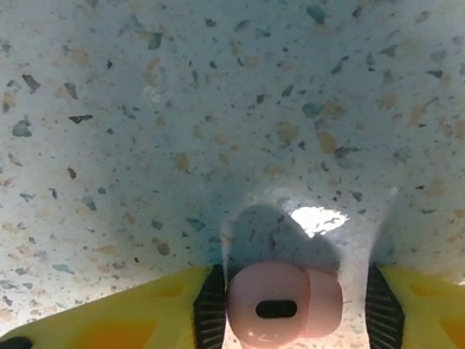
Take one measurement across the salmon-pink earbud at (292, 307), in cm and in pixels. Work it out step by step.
Actual span ~ 2.2 cm
Edges: (236, 336), (339, 285)
Apparent span = sqrt((339 - 236)**2 + (336 - 285)**2) = 115 px
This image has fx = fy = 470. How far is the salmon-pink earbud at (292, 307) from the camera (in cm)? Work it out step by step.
Distance from the camera = focal length * actual span / apparent span = 470 * 2.2 / 115 = 9.0 cm
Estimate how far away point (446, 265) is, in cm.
8.8
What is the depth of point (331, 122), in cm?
7.8
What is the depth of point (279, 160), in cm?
8.1
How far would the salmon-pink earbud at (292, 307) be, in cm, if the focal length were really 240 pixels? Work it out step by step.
Distance from the camera = focal length * actual span / apparent span = 240 * 2.2 / 115 = 4.6 cm
